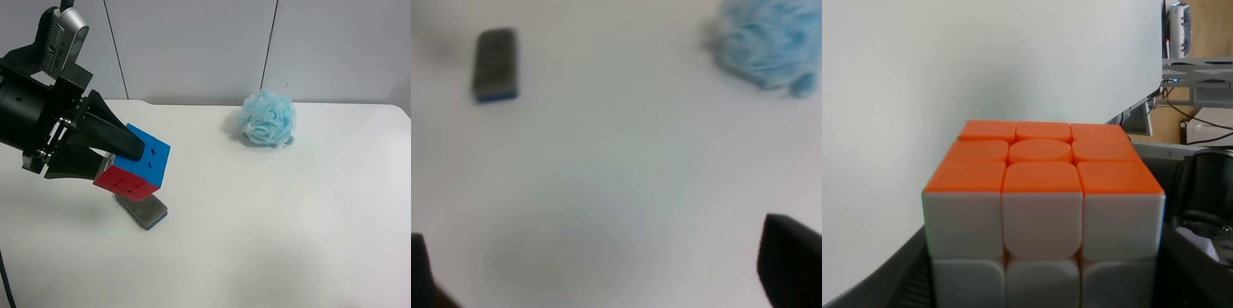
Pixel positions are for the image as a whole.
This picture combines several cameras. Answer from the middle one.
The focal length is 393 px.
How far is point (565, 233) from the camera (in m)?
0.399
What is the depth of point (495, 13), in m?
0.589
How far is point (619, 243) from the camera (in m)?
0.391
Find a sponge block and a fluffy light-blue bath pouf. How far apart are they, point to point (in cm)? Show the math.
Sponge block: pixel (494, 64), depth ≈ 52.5 cm
Fluffy light-blue bath pouf: pixel (766, 45), depth ≈ 44.4 cm
Gap across the image ≈ 33.0 cm
Depth gap = 52.5 - 44.4 = 8.1 cm
Total distance = √(gap across the image² + depth gap²) = √(33.0² + 8.1²) = 34.0 cm
